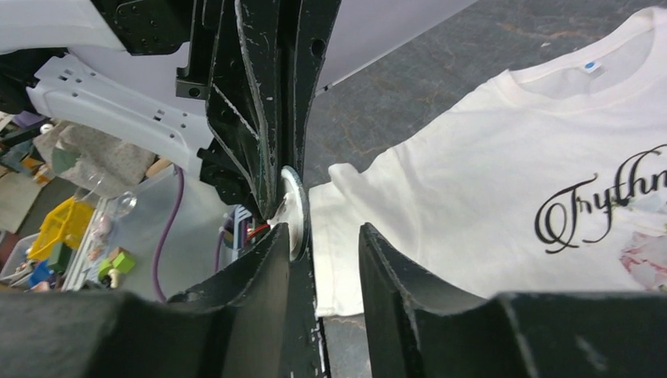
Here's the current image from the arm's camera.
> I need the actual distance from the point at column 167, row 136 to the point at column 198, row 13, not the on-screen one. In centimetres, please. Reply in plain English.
The vector from the point at column 167, row 136 to the point at column 198, row 13 has a length of 26.5 centimetres.
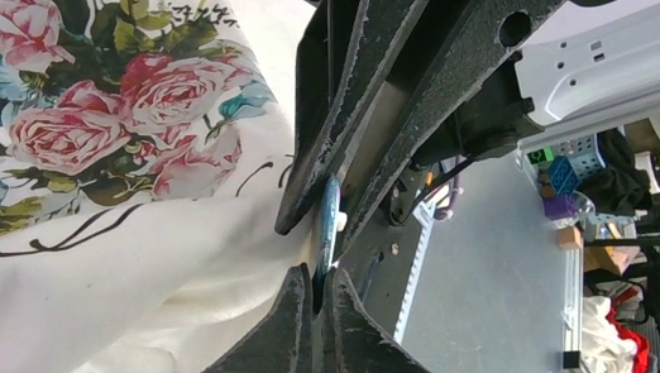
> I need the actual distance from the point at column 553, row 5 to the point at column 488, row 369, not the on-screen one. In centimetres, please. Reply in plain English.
The vector from the point at column 553, row 5 to the point at column 488, row 369 has a length of 55.8 centimetres.
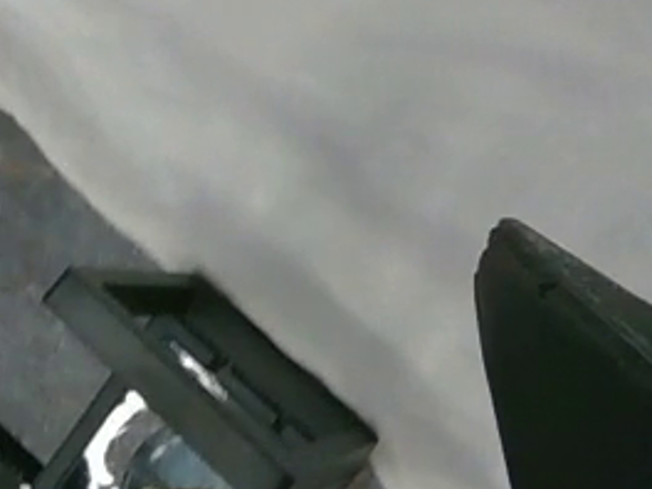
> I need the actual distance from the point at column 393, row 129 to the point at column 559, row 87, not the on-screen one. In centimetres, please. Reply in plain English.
The vector from the point at column 393, row 129 to the point at column 559, row 87 has a length of 4.4 centimetres.
